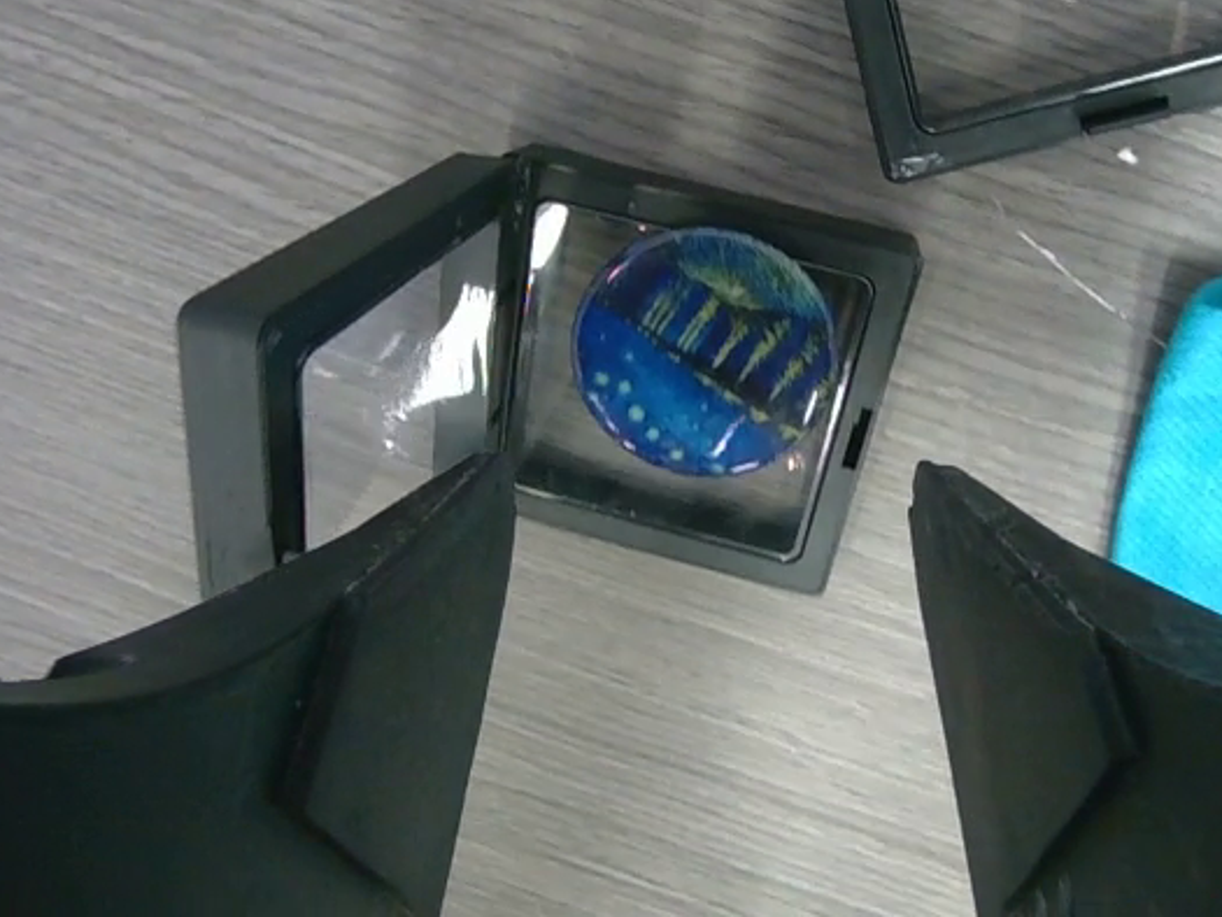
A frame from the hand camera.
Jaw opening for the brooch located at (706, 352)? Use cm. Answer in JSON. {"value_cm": 4.1}
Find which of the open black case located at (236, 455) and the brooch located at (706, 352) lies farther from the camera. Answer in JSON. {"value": "brooch"}
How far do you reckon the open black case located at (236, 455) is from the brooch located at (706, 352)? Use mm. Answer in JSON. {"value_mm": 74}
